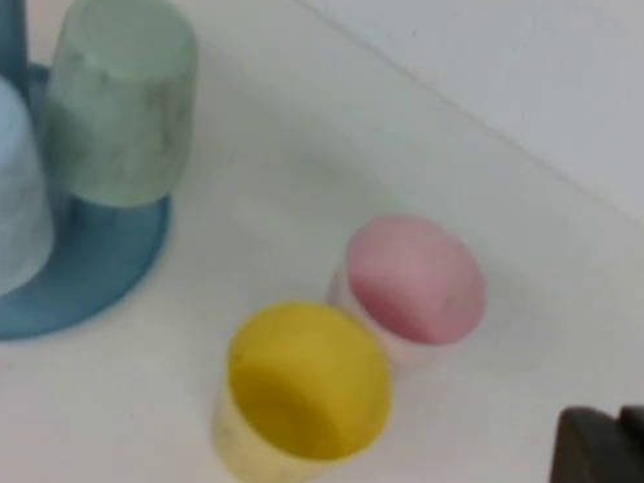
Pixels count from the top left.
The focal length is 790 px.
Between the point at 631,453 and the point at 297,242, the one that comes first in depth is the point at 631,453.
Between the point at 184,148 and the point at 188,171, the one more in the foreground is the point at 184,148.
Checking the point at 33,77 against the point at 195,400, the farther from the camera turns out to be the point at 33,77.
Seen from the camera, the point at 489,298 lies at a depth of 52 cm.
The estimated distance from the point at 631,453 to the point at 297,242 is 40 cm.
